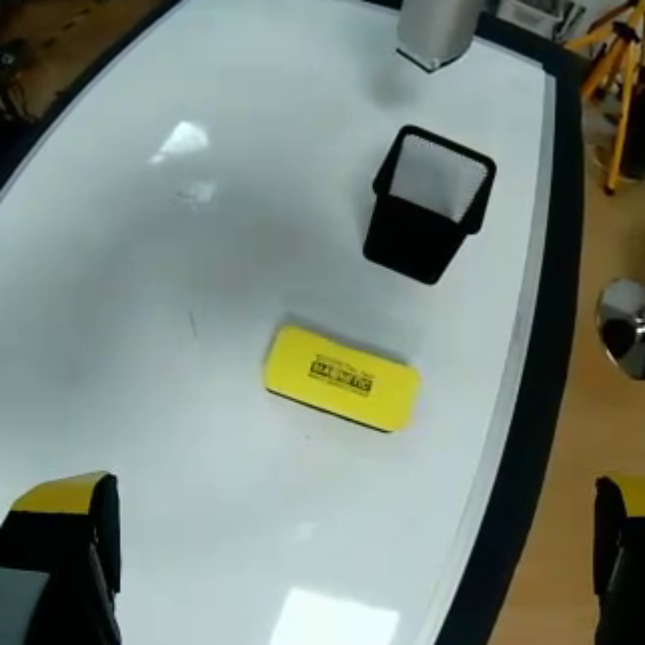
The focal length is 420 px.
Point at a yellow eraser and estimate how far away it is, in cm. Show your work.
Pixel: (317, 371)
Edge pixels: (269, 354), (410, 404)
Apparent size = √((410 − 269)² + (404 − 354)²) = 150 px
Real size ≈ 10.9 cm
Distance from the camera = focal length × real size ÷ apparent size = 420 × 10.9 ÷ 150 = 30.5 cm
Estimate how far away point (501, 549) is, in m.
0.290
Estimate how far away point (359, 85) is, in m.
0.459
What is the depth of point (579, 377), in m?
1.207
